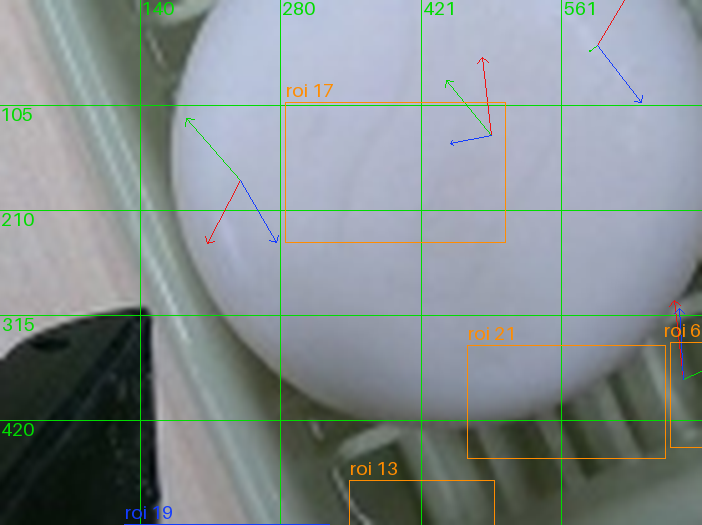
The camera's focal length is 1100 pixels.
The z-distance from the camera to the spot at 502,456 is 0.160 metres.
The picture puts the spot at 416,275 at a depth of 0.125 metres.
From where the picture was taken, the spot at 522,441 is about 0.161 metres away.
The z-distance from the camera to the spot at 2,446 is 0.074 metres.
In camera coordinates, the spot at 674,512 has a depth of 0.142 metres.
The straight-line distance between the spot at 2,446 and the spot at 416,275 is 0.060 metres.
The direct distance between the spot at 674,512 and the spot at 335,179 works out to 0.063 metres.
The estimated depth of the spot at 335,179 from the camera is 0.125 metres.
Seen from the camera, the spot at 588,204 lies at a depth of 0.123 metres.
